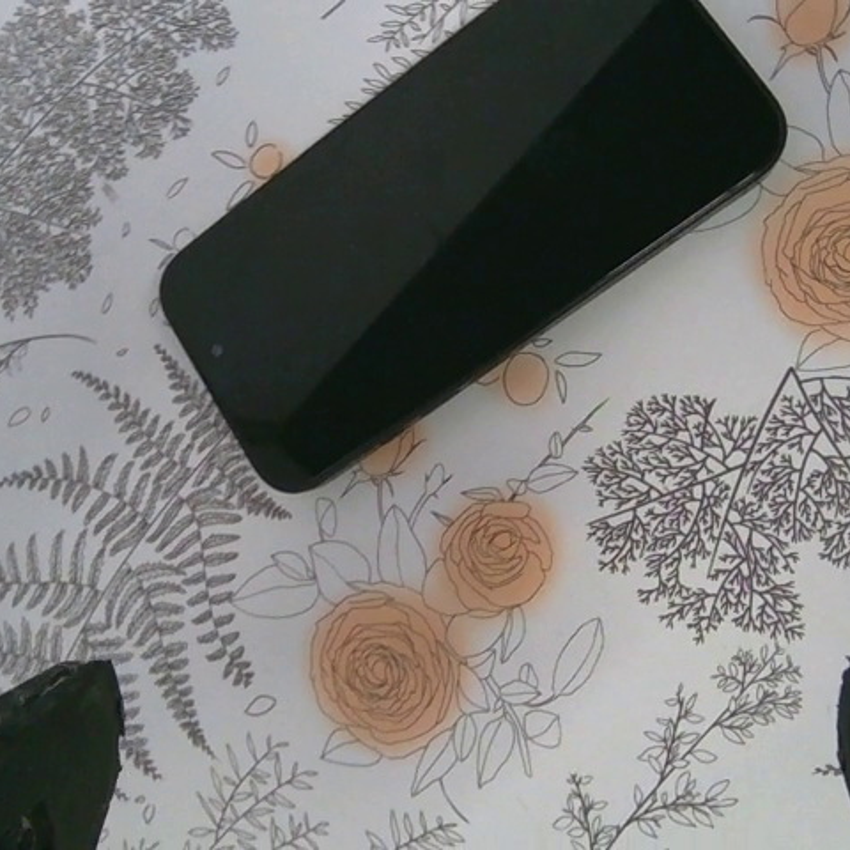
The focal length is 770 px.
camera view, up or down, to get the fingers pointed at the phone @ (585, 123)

Up.

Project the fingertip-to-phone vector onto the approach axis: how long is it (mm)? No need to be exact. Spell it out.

One hundred nineteen millimetres.

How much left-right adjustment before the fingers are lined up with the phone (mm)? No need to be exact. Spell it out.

Right twenty-six millimetres.

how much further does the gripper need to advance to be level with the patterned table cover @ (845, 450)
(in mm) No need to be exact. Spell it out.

Seventy-seven millimetres.

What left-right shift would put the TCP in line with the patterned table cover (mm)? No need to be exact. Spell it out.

Right eighty-one millimetres.

